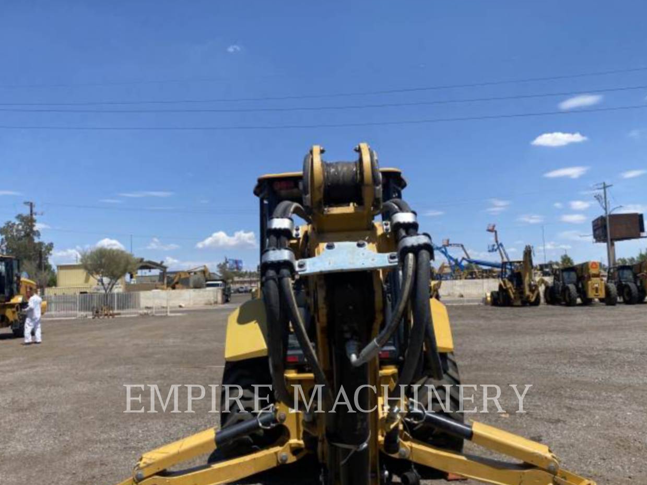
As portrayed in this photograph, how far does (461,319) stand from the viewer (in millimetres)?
21489

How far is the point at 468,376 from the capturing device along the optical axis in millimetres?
8746

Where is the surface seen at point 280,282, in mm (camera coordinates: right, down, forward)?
(-179, 166, 2221)

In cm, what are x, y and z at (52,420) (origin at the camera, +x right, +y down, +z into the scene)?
(-338, 223, 656)

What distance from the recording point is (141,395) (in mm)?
7877

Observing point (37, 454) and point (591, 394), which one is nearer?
point (37, 454)

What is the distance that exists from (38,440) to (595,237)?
8401 cm

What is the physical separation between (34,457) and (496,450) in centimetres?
438

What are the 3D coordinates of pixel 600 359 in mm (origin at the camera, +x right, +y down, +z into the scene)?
(5260, 2225, 10200)

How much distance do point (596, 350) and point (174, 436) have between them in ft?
30.5

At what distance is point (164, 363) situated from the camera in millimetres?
11030

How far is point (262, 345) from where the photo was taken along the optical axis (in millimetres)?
4276

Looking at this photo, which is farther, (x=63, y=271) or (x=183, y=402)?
(x=63, y=271)

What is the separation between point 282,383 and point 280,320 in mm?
307

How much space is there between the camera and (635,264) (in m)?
29.9

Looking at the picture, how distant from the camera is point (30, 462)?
5034 mm

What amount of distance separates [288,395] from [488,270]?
5416 cm

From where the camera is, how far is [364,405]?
2466 millimetres

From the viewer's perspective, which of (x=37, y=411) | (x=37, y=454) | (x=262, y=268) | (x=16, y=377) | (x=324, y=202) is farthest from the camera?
(x=16, y=377)

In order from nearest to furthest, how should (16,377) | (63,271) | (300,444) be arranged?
(300,444), (16,377), (63,271)

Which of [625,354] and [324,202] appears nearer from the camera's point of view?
[324,202]

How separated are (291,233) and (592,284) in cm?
2894

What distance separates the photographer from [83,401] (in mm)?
7554
